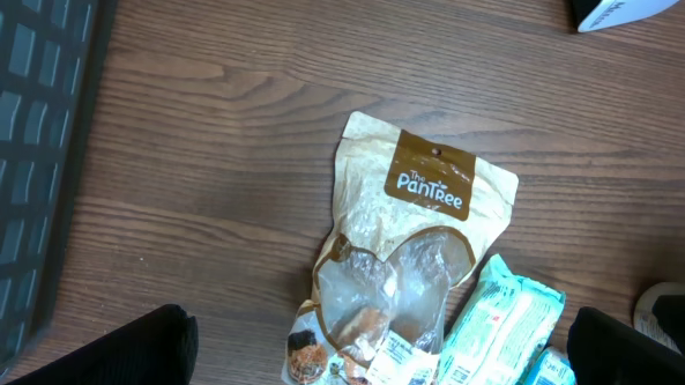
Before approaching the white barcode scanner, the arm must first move 0.183 m to the right and 0.078 m up.
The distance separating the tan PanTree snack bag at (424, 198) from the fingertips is 0.197 m.
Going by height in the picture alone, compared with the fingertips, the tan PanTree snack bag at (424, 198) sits higher.
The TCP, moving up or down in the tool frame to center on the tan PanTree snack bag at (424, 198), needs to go 0.056 m down.
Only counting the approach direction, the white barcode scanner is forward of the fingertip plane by 0.253 m.
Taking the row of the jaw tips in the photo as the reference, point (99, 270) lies above it.
